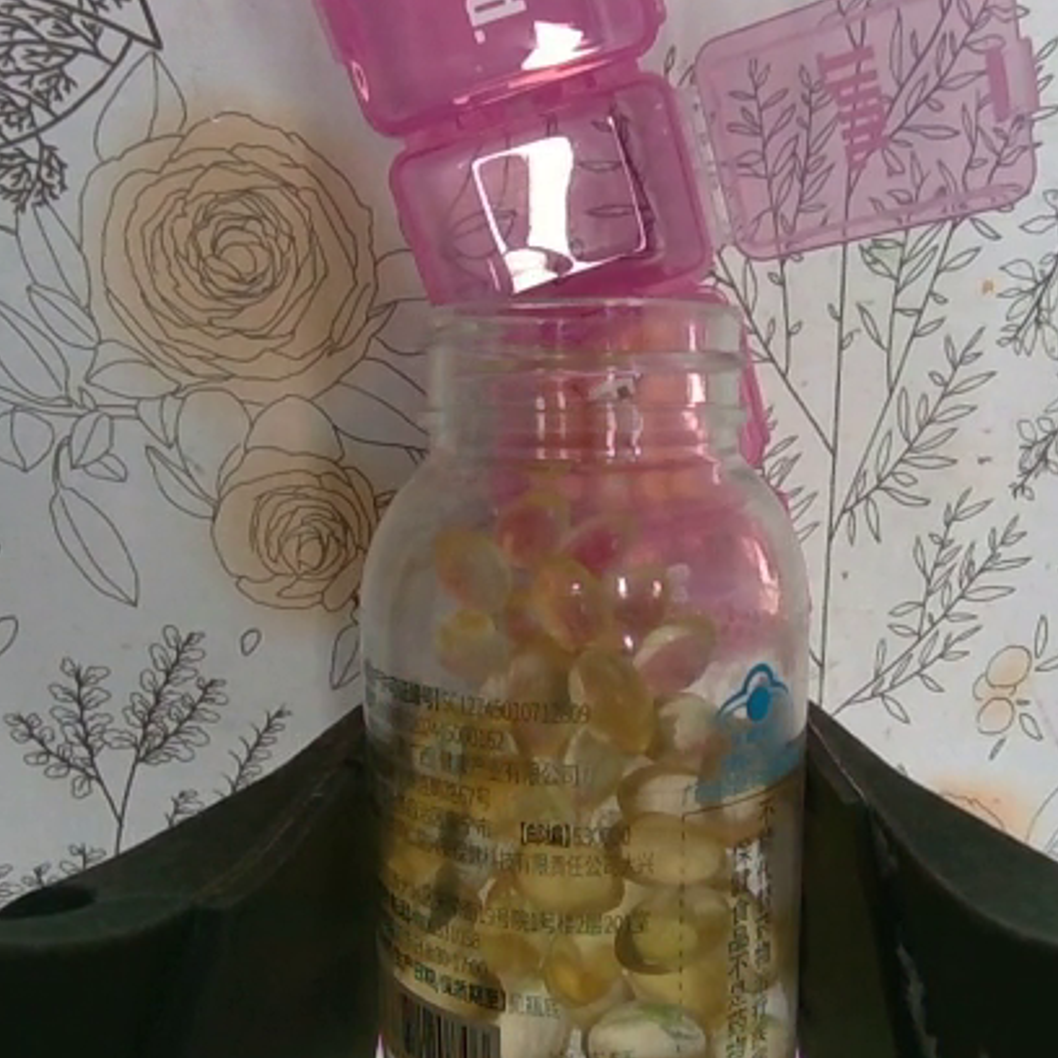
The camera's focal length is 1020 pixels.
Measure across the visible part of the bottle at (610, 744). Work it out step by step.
Real size ≈ 4.6 cm
Endpoints: (372, 744), (802, 744)
Size in the image = 802 − 372 = 430 px
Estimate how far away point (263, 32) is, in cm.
13.6
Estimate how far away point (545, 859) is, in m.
0.099
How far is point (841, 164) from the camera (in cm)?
12.5
